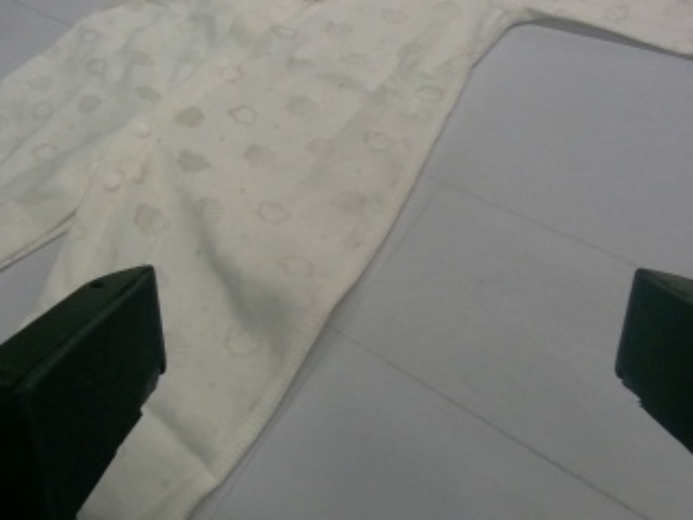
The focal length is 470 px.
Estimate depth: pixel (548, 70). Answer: about 26.2 cm
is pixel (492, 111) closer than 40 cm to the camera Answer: yes
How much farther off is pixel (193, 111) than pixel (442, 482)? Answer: about 9.8 cm
